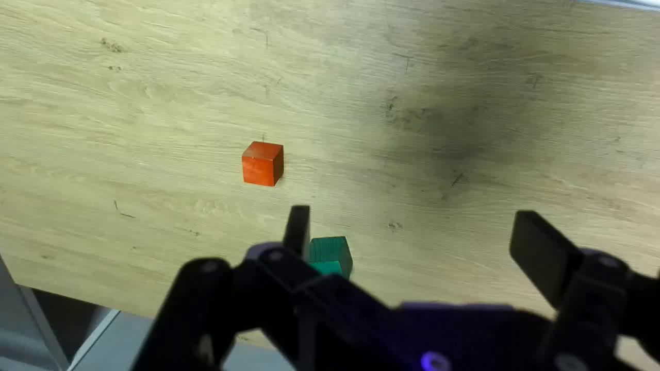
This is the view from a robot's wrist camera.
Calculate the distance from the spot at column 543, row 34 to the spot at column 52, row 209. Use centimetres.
about 72.7cm
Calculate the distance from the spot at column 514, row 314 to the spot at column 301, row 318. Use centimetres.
about 5.3cm
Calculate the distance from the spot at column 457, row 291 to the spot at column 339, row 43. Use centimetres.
about 38.2cm
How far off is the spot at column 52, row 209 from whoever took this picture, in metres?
about 0.617m
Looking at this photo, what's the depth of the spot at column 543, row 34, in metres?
about 0.351m
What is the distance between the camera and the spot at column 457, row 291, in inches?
about 21.6in
